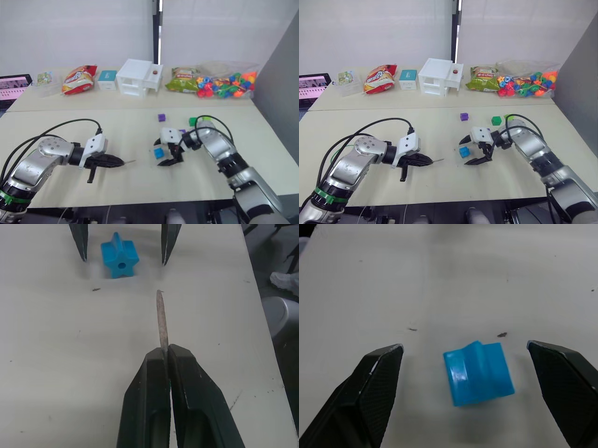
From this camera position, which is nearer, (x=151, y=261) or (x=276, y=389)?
(x=276, y=389)

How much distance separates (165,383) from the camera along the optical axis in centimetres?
6.5

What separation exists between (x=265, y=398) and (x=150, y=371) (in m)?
0.111

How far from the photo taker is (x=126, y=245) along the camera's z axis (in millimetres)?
167

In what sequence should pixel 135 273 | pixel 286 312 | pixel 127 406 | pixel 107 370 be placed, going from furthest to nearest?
pixel 286 312
pixel 135 273
pixel 107 370
pixel 127 406

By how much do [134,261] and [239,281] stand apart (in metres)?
0.111

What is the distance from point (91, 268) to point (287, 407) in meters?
0.205

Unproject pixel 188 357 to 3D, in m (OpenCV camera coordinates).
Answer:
(0.016, 0.009, 0.078)

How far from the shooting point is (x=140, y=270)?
7.32 inches

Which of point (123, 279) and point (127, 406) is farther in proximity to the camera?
point (123, 279)

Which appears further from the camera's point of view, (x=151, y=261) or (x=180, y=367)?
(x=151, y=261)

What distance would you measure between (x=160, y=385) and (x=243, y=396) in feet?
0.316

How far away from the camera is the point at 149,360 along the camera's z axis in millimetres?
77

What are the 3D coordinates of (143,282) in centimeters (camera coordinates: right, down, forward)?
(-0.6, -5.2, 18.0)

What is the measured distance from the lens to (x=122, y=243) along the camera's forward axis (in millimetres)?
165

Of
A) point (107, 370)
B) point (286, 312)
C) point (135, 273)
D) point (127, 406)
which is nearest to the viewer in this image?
point (127, 406)

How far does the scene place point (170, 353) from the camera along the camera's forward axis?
3.45 inches

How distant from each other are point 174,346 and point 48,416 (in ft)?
0.299

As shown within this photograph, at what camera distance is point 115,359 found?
13.5cm

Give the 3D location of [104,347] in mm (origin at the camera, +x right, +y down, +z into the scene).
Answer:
(-35, 9, 140)

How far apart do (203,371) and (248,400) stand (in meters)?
0.085

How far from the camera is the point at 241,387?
135mm

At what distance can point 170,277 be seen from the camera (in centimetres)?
18.4
